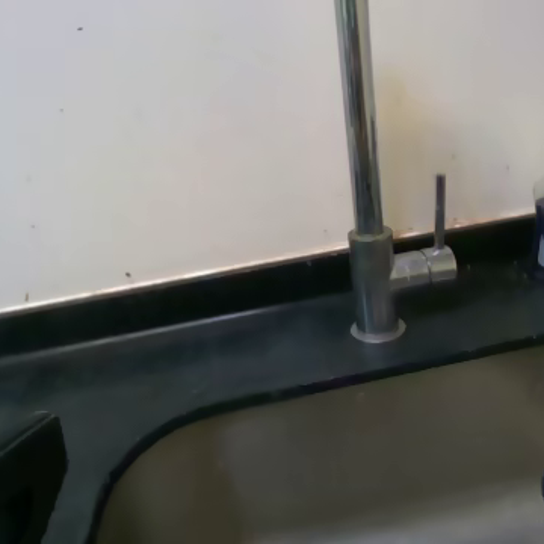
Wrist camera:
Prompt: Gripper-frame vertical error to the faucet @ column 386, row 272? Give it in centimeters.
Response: Down 12.2 centimetres.

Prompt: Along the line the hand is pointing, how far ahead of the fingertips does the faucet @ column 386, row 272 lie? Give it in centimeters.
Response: Around 30.7 centimetres.

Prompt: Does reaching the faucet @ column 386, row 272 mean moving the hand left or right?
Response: Right.

